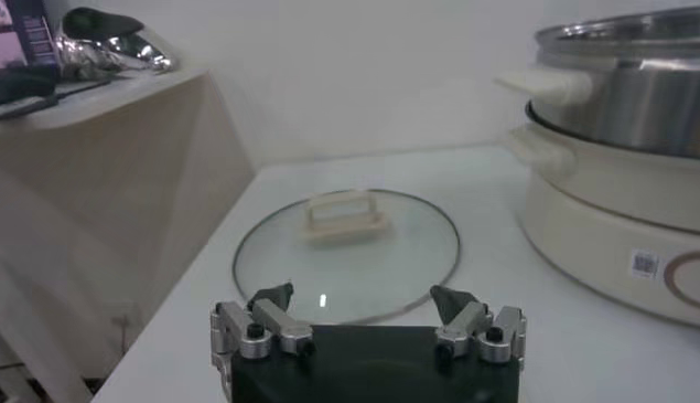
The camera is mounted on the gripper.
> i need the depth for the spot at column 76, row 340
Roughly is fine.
around 1058 millimetres
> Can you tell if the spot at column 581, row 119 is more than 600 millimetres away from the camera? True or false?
false
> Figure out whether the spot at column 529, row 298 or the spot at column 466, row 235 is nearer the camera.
the spot at column 529, row 298
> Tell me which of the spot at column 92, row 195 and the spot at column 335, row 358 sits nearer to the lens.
the spot at column 335, row 358
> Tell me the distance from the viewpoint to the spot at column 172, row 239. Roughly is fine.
around 858 millimetres
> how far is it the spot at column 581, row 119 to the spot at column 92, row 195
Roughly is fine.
around 933 millimetres
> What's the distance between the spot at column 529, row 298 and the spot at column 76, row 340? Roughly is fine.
around 1250 millimetres
